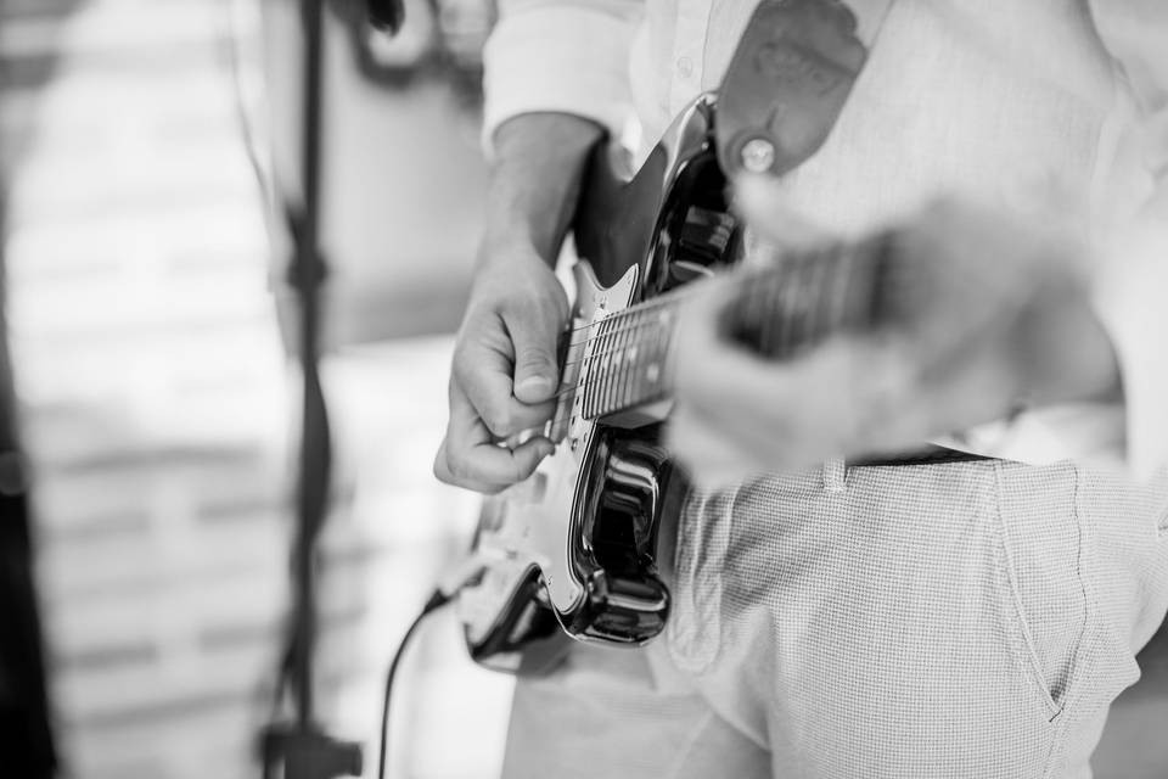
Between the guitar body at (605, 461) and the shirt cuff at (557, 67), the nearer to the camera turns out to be the guitar body.
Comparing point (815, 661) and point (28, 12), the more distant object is point (28, 12).
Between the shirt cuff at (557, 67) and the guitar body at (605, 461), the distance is thirty-four centimetres.
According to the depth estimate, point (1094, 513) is seventy-two centimetres from the camera.
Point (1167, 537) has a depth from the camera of seventy-four centimetres.
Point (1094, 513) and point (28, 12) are one hundred six centimetres apart.
